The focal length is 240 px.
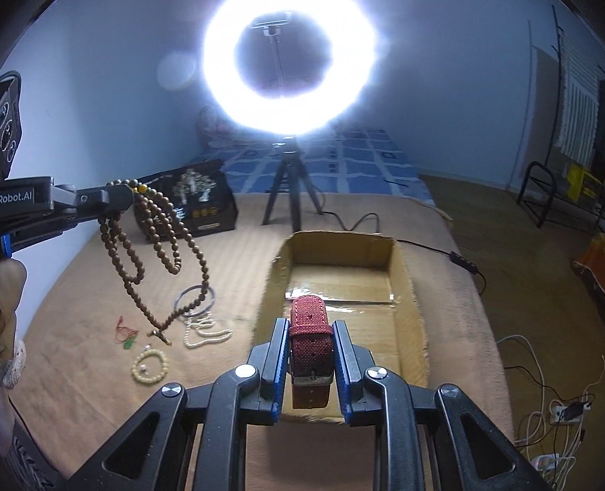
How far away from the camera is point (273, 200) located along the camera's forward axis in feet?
1.606

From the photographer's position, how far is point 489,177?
1467 millimetres

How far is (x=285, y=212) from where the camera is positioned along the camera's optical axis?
1.834 ft

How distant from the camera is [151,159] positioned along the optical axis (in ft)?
2.677

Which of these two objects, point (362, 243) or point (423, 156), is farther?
point (423, 156)

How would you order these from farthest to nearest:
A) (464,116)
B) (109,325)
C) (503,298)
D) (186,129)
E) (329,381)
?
(464,116) → (186,129) → (503,298) → (109,325) → (329,381)

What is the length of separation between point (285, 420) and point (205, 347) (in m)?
0.148

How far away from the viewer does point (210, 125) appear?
1.067 m

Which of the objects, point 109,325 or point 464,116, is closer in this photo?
point 109,325

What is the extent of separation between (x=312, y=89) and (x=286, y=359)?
35.7cm

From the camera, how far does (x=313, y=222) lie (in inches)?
20.56

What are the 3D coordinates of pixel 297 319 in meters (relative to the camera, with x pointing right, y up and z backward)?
(-0.002, -0.035, -0.114)

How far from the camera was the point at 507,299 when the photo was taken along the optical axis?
0.689m

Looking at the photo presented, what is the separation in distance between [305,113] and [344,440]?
437 mm

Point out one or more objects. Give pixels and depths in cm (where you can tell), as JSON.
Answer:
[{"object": "black bag", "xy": [186, 201], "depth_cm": 47.3}, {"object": "necklace", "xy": [158, 246]}, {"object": "pale bead bracelet", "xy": [150, 366]}, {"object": "red watch strap", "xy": [309, 343], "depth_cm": 10.2}, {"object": "ring light tripod", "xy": [289, 184]}, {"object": "pearl strand", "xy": [206, 334]}]

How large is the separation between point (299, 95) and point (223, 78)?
0.453 feet

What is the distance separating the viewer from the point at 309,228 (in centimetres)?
50.2

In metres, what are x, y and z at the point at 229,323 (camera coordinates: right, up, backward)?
(-0.106, -0.111, -0.325)
